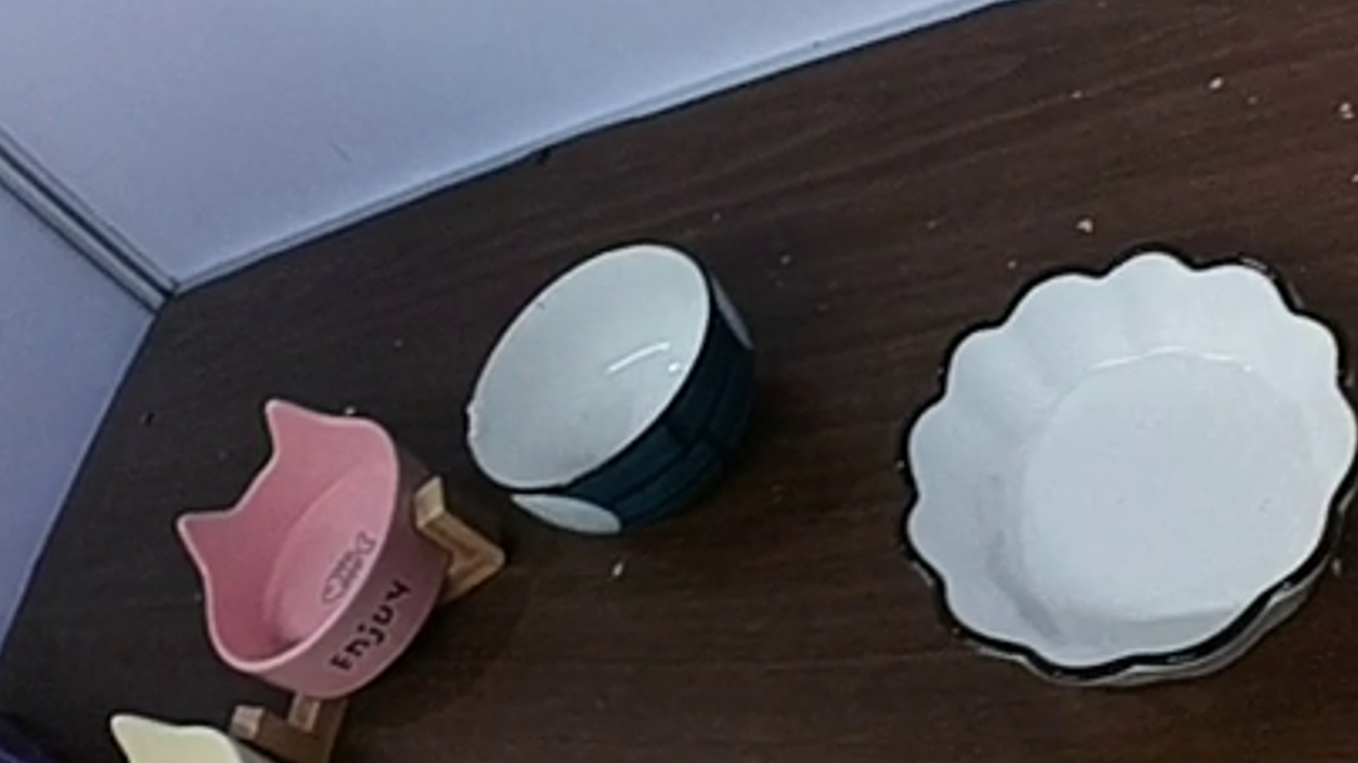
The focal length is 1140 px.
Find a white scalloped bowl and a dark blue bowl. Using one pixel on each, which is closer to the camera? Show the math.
White scalloped bowl: pixel (1137, 462), depth ≈ 34.2 cm
Dark blue bowl: pixel (613, 381), depth ≈ 47.2 cm
Compare the depths: 34.2 < 47.2
Closer to the camera: white scalloped bowl
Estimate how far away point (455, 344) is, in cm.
59.4
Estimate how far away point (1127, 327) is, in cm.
35.2
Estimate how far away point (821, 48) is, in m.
0.590
